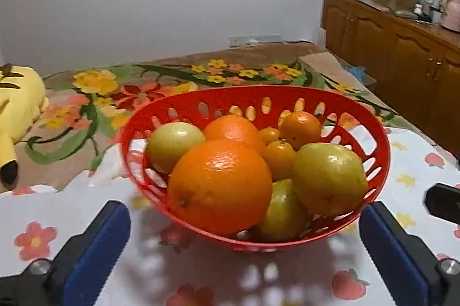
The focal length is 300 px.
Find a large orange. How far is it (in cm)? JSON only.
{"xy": [220, 187], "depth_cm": 20.0}
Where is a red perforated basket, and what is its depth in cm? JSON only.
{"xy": [265, 106], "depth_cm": 37.6}
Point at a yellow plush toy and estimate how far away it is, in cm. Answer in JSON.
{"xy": [7, 102], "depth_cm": 67.9}
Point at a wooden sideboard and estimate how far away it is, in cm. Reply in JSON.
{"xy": [429, 73], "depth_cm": 136.5}
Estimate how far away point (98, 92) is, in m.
1.073
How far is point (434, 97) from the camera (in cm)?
136.3
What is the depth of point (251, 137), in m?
0.306
